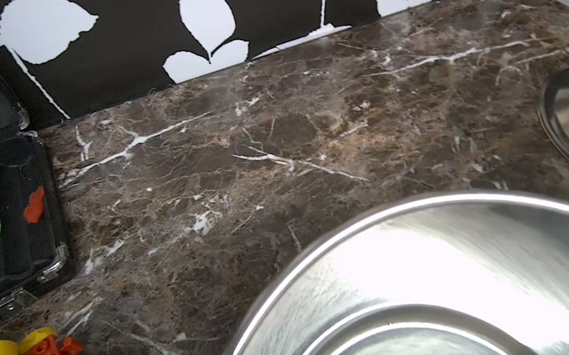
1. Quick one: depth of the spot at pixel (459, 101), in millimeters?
Approximately 453 millimeters.
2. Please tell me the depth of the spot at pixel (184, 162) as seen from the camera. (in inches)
Somewhere near 16.9 inches.
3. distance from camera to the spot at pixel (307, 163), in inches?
Maybe 16.1 inches.
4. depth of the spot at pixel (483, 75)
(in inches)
I'd say 19.0 inches.
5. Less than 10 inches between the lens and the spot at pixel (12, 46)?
Nope
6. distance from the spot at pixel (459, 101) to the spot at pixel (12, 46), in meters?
Somewhere around 0.580 meters.
